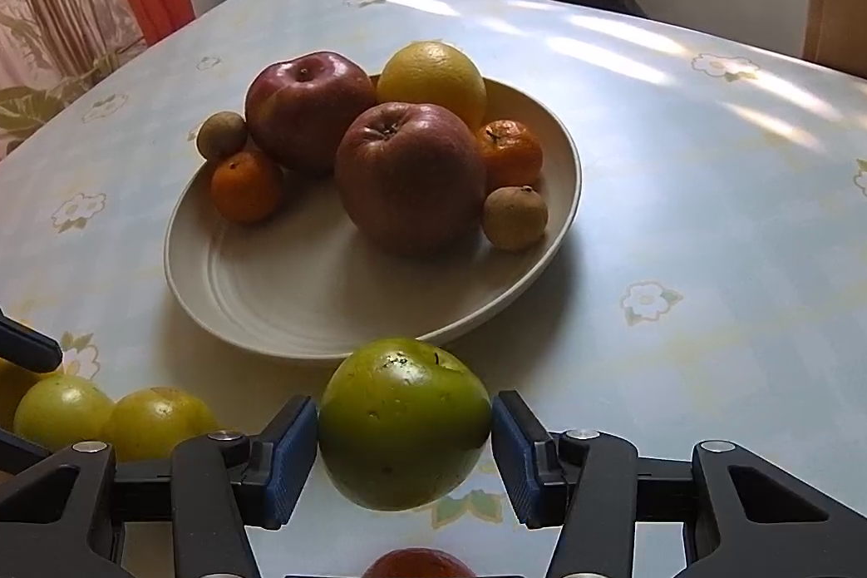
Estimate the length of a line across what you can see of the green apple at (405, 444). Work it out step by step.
Physical size ≈ 4.2 cm
Endpoints: (405, 338), (405, 509)
Size in pixels = 509 − 338 = 171 px
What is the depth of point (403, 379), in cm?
14.0
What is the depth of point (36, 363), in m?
0.221
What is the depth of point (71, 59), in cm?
77.0
